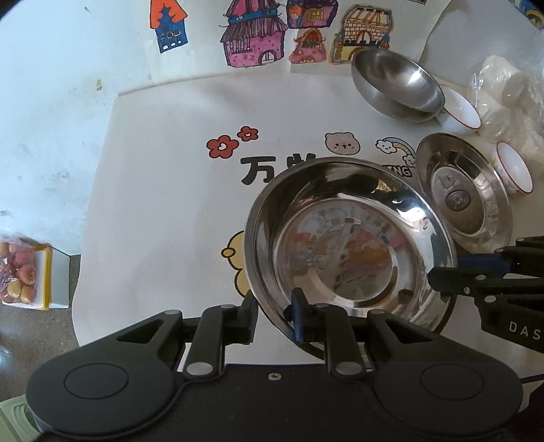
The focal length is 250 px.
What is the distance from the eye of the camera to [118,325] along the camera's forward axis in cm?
18.0

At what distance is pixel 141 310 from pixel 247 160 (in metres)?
0.172

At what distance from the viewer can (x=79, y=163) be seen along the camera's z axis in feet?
1.233

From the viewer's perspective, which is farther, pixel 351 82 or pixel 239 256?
pixel 351 82

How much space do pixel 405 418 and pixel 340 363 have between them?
25 mm

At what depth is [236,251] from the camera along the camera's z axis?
212mm

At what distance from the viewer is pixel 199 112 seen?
0.265m

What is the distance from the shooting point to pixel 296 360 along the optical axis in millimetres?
183

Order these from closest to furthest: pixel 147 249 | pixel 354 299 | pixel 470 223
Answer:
pixel 354 299, pixel 147 249, pixel 470 223

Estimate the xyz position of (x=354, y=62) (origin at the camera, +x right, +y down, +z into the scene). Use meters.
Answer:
(0.096, -0.206, 0.242)

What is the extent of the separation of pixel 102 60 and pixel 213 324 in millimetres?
351

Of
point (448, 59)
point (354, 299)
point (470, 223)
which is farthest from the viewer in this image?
point (448, 59)

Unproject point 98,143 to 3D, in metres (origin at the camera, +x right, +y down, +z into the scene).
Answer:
(-0.311, -0.161, 0.348)

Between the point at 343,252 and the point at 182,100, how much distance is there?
10.24 inches

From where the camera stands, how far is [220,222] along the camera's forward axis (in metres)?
0.220

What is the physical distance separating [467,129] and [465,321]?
250mm

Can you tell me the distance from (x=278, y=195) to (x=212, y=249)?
7.4cm

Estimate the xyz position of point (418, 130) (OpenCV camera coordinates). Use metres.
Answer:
(0.194, -0.140, 0.280)

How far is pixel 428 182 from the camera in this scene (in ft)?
0.792

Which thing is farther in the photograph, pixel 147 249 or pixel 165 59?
pixel 165 59

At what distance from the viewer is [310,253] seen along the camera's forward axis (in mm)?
186

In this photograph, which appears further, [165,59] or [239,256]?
[165,59]

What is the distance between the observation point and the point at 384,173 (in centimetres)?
19.2
